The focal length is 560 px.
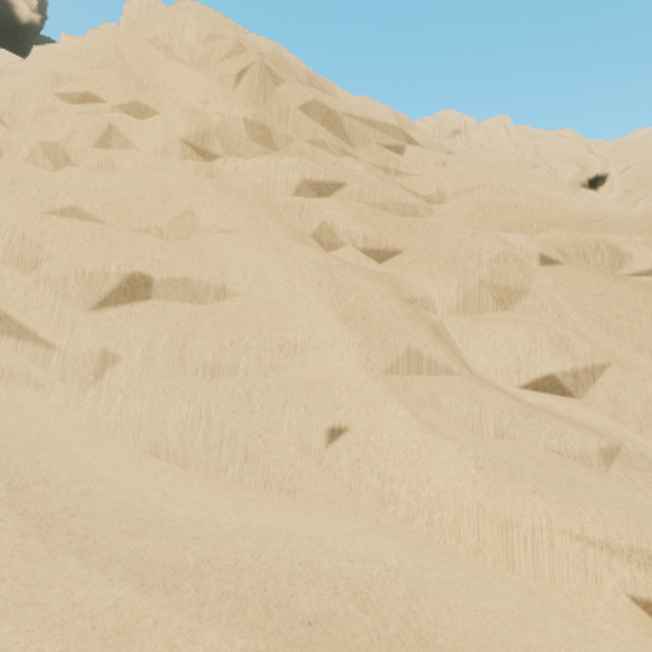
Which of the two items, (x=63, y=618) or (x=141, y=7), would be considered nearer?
(x=63, y=618)

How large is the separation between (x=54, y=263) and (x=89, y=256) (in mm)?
188

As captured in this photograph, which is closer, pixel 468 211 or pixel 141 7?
pixel 468 211

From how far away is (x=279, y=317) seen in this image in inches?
101

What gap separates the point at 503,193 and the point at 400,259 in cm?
134

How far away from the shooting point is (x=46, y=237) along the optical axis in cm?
278

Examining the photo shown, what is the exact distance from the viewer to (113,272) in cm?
264

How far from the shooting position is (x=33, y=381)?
252 centimetres

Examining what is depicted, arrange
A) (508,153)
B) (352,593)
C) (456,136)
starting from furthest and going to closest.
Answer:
(456,136) → (508,153) → (352,593)

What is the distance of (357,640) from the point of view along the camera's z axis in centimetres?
142

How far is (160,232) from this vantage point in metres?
2.84

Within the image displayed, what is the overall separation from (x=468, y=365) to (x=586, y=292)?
85 cm

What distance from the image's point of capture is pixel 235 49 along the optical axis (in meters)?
4.31

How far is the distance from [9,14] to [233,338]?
299ft

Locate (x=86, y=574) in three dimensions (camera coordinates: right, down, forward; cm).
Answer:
(-66, 66, 159)

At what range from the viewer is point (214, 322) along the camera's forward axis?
2.54 meters

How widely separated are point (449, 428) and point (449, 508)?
1.15 ft

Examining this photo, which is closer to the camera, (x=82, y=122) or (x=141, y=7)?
(x=82, y=122)

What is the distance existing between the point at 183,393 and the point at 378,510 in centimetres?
88

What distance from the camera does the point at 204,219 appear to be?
3.05 metres

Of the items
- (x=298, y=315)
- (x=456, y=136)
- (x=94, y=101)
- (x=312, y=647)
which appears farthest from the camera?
(x=456, y=136)

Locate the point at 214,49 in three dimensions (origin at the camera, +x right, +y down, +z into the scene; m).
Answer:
(-0.94, -2.34, 4.33)

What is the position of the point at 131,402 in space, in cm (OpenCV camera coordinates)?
(-86, 32, 245)
